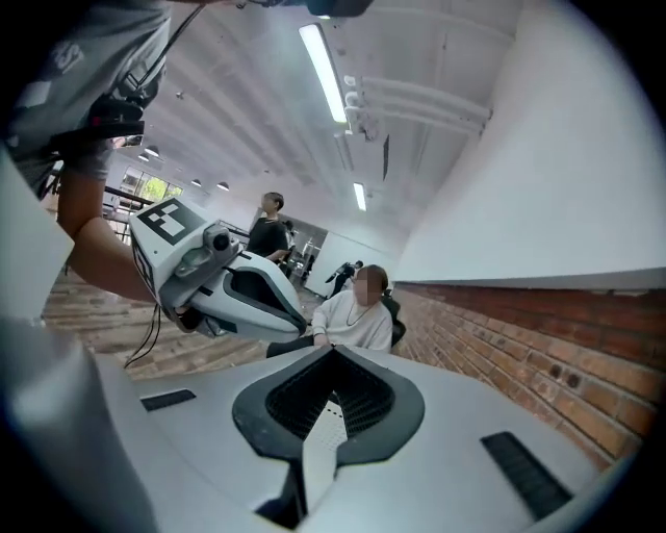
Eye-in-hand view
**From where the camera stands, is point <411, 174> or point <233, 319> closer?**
point <233, 319>

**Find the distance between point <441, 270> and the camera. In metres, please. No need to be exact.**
approx. 1.1 m

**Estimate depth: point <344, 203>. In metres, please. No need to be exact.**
approx. 4.7 m

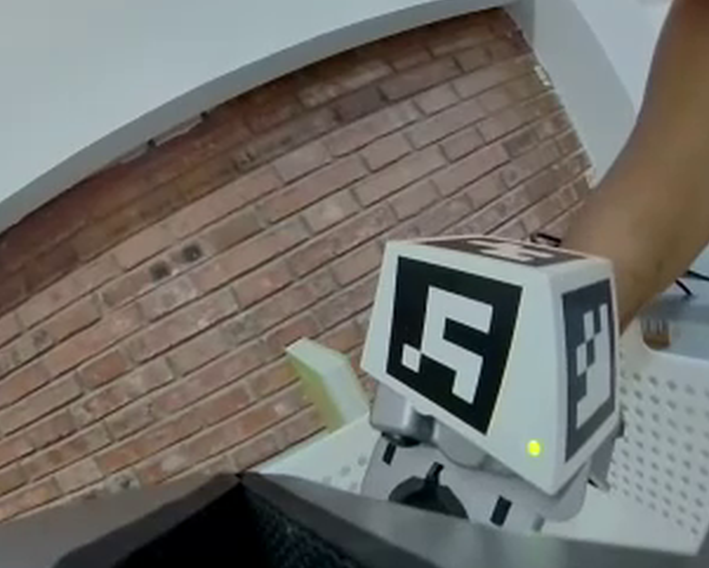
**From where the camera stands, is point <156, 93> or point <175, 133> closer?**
point <156, 93>

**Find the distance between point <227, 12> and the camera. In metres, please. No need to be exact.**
approx. 0.5 m

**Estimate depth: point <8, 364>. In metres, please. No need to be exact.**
approx. 0.5 m

